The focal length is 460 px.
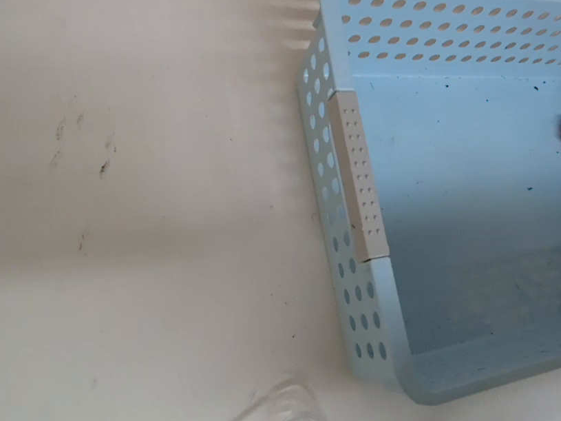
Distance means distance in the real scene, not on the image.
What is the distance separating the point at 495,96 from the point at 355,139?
21.1 centimetres

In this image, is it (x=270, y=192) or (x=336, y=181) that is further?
(x=270, y=192)

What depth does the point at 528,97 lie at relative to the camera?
38.3 cm

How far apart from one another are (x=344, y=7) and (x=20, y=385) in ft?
0.826

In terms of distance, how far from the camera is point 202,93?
0.978ft

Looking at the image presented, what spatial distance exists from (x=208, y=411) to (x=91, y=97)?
179 millimetres

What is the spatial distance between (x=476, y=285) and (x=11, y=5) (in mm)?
335

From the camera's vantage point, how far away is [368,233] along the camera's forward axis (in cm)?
21.5

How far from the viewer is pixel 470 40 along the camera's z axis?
32.4 cm

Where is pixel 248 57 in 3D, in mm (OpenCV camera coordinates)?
(-20, -96, 314)

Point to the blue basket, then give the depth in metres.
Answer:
(475, 10), 0.295 metres

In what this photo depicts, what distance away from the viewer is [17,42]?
273 millimetres

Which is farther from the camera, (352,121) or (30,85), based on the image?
(30,85)

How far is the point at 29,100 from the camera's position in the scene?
26.7 centimetres

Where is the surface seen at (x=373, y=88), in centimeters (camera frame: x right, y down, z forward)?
(7.0, -8.4, 33.7)

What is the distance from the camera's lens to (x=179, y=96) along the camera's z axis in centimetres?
29.3

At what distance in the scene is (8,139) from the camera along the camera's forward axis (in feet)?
0.849
